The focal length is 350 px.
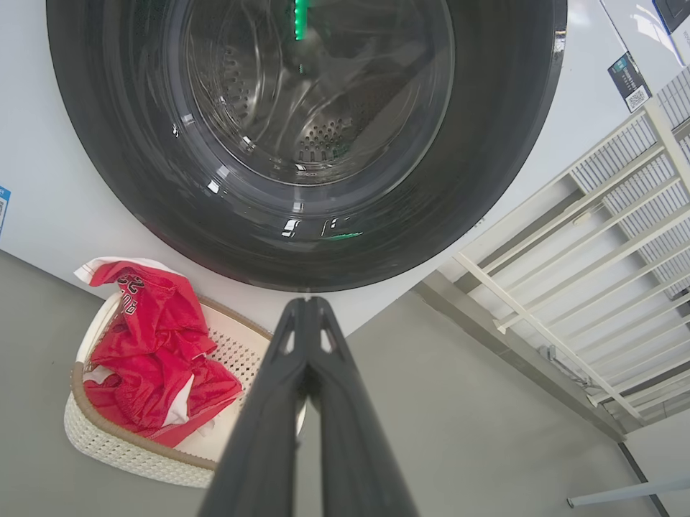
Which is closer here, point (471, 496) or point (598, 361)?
point (471, 496)

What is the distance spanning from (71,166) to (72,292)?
0.726ft

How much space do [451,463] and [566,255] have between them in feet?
3.757

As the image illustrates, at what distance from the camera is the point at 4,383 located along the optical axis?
37.0 centimetres

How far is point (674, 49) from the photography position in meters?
0.380

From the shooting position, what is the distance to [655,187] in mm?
1456

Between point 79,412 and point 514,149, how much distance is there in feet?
1.656

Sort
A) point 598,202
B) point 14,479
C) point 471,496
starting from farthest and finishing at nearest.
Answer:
point 598,202, point 471,496, point 14,479

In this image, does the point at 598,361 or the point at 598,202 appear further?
the point at 598,361

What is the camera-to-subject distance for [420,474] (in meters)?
0.803

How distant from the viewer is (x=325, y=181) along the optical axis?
0.450 meters

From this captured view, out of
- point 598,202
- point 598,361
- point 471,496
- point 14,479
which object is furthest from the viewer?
point 598,361

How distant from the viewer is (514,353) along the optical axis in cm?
180.3

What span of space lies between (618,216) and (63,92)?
1.849m

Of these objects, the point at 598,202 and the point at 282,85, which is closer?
the point at 282,85

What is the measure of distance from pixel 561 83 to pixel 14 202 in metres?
0.667

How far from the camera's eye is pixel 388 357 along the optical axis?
3.420 feet

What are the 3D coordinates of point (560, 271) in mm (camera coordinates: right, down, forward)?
(998, 59, 1725)

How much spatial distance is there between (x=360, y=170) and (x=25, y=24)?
0.380m

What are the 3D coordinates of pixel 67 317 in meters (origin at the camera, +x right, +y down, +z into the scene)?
(-0.404, 0.088, 0.468)

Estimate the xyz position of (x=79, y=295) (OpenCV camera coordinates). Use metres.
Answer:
(-0.412, 0.059, 0.501)

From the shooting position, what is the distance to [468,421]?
44.86 inches

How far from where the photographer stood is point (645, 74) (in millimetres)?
390
